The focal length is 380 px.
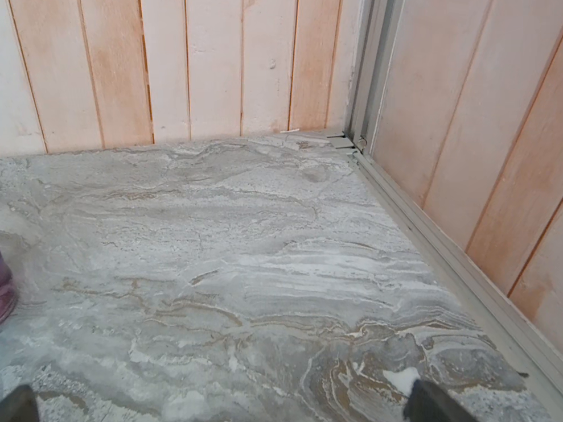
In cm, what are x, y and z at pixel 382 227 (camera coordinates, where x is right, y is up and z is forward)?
(8.6, -1.3, 35.8)

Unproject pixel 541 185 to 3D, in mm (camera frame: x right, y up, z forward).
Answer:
(193, 19, 320)

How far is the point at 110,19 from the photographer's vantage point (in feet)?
1.267

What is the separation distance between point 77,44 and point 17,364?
31.8 cm

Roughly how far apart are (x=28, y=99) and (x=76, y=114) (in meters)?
0.054

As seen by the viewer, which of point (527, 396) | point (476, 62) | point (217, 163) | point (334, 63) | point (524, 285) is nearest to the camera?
point (527, 396)

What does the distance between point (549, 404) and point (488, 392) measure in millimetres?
34

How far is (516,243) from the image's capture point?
0.340m

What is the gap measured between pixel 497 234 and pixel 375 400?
0.195 meters

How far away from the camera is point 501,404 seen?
0.240m

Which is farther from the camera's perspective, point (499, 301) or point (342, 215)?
point (342, 215)

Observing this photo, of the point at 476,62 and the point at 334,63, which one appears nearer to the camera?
the point at 476,62

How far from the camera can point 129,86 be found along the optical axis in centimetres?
42.5

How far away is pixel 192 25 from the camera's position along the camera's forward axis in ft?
1.345

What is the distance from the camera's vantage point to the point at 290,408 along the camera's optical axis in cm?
22.3

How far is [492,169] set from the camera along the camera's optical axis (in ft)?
1.176

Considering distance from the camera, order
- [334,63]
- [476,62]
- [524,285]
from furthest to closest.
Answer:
[334,63]
[476,62]
[524,285]

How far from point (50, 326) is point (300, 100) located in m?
0.361

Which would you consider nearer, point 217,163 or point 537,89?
point 537,89

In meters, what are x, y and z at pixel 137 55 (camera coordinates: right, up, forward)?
(-0.167, 0.167, 0.411)

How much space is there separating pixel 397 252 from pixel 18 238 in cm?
32.5

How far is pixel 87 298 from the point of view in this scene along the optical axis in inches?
10.53

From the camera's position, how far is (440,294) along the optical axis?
0.984 feet
